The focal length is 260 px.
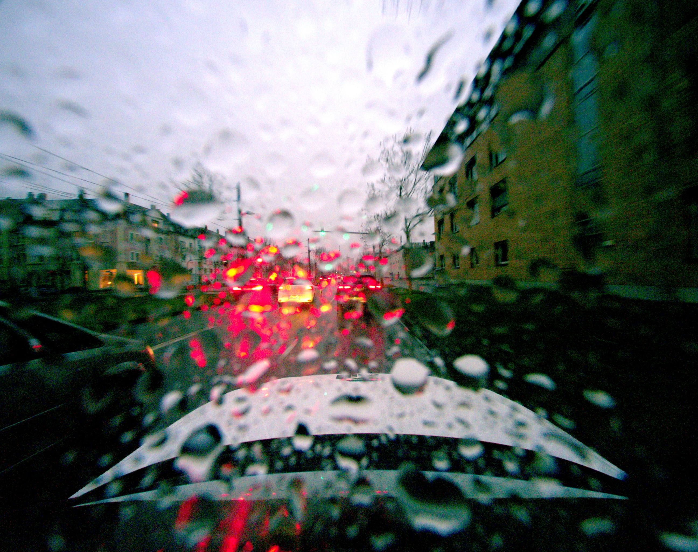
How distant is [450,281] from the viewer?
26.1 metres

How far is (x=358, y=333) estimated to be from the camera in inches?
374

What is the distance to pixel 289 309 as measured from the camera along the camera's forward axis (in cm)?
1182

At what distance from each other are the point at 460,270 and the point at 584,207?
11693 millimetres

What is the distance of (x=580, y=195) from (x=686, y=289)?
5.20 meters

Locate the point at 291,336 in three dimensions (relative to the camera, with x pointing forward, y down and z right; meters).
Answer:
(11.65, 2.73, -2.80)

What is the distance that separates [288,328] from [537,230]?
1338 centimetres

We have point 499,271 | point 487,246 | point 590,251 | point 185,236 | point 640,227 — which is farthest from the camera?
point 185,236

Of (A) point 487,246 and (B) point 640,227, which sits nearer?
(B) point 640,227

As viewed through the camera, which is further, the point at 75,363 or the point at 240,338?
the point at 240,338

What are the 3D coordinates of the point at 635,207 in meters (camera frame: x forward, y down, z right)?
(8.79, -2.22, 9.48)

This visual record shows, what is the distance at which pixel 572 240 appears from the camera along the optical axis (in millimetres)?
11344

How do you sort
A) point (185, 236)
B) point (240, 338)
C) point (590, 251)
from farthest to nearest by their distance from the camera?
point (185, 236)
point (590, 251)
point (240, 338)

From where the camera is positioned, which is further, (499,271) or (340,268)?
(499,271)

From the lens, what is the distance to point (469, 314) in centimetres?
785

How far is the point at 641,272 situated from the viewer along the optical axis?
8.69 metres

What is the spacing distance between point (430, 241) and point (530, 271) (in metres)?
35.5

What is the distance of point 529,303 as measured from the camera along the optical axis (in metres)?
9.49

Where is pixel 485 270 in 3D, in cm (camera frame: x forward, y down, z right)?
(1902, -29, 957)

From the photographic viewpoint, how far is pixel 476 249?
21488mm

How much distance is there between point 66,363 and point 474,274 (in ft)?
73.1

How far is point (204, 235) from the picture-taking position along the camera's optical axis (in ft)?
49.9

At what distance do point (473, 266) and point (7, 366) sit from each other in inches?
908
